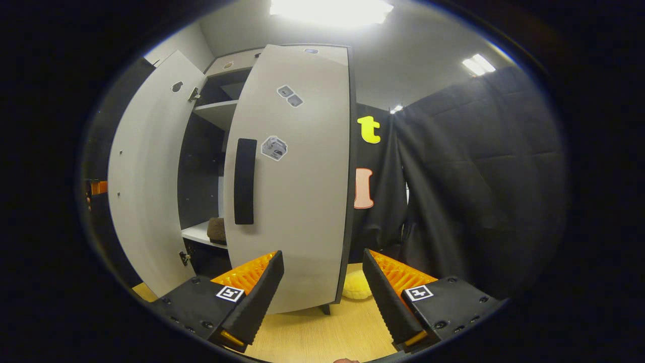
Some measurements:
Find the depth of the brown shoe at pixel 216,230. I need it in mm. Answer: ~333 mm
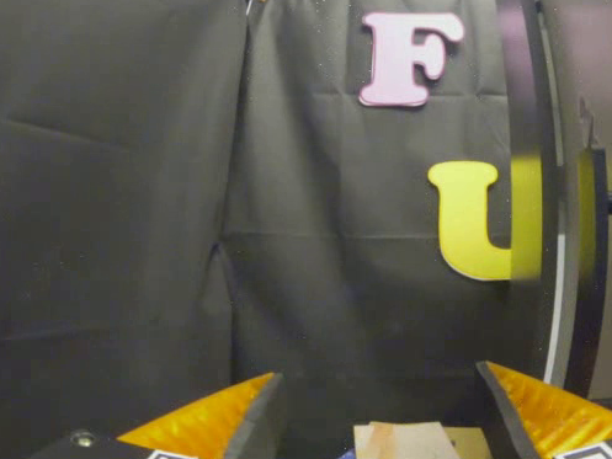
Find the depth of the surface at 488,147. I need it in mm. Answer: ~855 mm
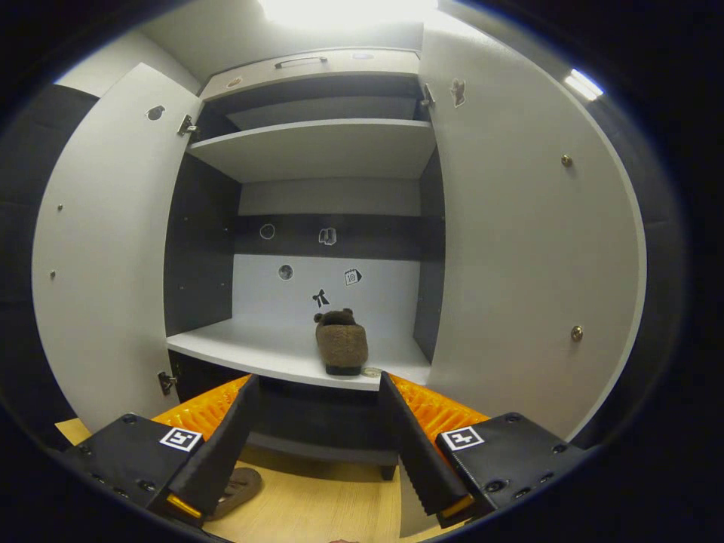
Find the depth of the white shelf at pixel 274,347. I need it in mm. Answer: ~411 mm
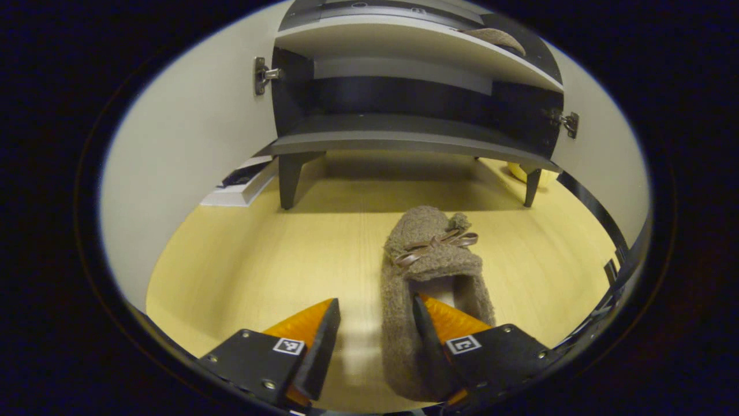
Find the depth of the surface at 469,211. I need it in mm. Answer: ~271 mm
